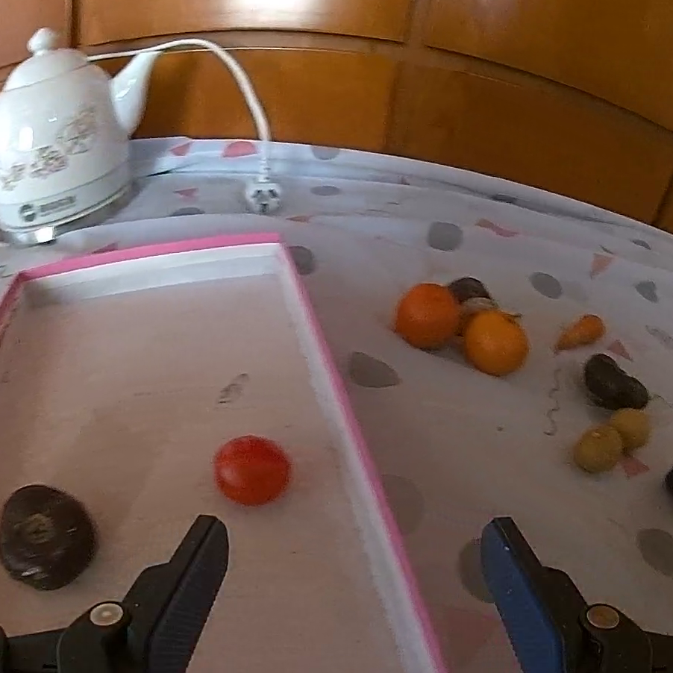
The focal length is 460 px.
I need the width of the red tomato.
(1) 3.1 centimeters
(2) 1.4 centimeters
1
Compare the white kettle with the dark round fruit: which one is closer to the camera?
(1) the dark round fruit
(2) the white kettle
1
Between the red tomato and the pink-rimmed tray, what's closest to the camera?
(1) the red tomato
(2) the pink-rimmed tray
1
